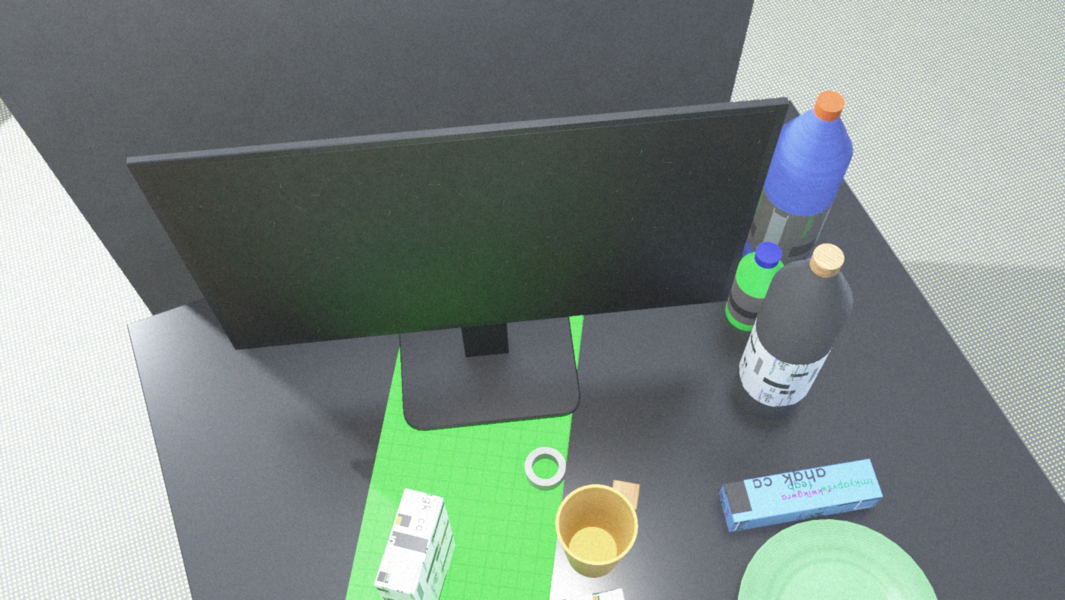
The bottle located at (802, 180): how much farther than the box located at (417, 550)?
1. 32.9 centimeters
2. 15.3 centimeters
=> 2.
The surface at (341, 285) vs the surface at (151, 264): is the first one nearer the camera?
1. No
2. Yes
=> 2.
Report the point-to-point distance between the bottle located at (802, 180) and the monitor located at (470, 240).
1. 255.1 centimeters
2. 73.9 centimeters
3. 137.3 centimeters
4. 39.8 centimeters
=> 4.
